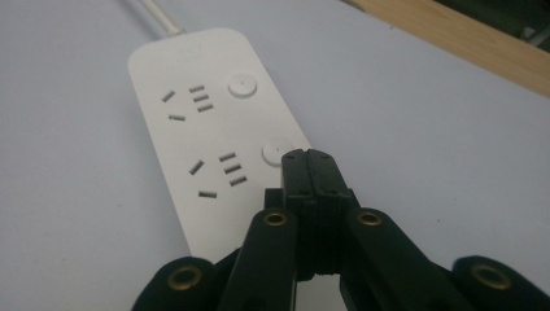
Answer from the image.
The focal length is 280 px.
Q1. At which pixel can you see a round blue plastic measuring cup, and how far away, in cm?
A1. I can't answer that: there isn't a round blue plastic measuring cup in the photo.

